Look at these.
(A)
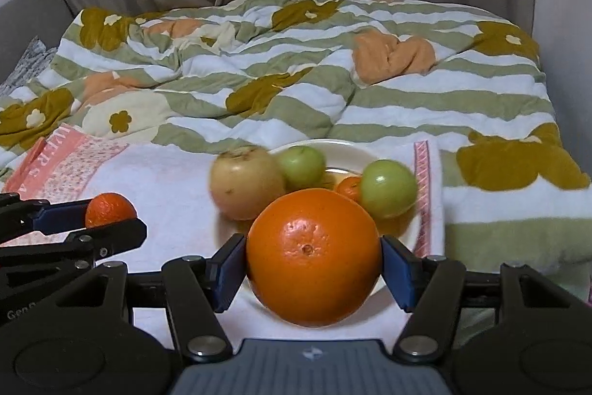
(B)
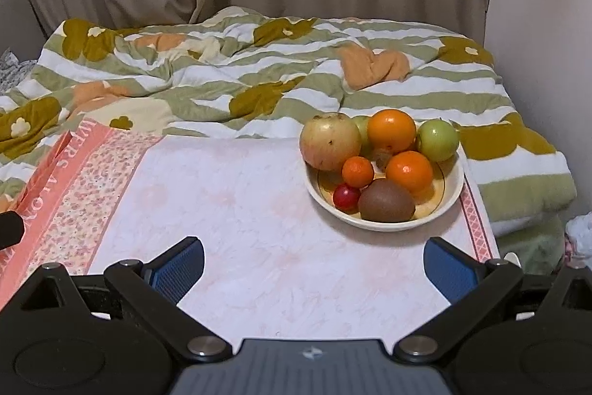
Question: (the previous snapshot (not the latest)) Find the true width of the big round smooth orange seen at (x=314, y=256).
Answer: 4.9 cm.

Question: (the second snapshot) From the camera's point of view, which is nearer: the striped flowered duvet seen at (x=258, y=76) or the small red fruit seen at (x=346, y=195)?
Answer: The small red fruit.

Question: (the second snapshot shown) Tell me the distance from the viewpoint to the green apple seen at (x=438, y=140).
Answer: 41.5 cm.

